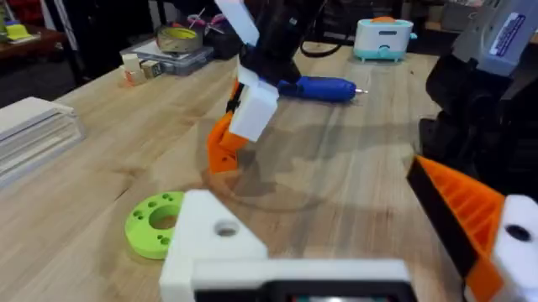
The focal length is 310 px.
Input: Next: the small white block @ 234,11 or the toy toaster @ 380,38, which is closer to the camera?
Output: small white block
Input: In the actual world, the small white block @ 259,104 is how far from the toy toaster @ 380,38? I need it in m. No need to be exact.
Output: 0.58
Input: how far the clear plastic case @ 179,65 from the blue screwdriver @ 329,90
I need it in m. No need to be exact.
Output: 0.35
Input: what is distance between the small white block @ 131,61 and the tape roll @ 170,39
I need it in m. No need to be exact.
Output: 0.11
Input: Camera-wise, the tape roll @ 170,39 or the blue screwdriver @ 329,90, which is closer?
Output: blue screwdriver
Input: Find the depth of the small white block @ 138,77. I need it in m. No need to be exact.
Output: 0.67
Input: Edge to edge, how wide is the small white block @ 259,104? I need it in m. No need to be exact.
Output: 0.04
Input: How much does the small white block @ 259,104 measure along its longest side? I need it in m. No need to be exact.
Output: 0.06
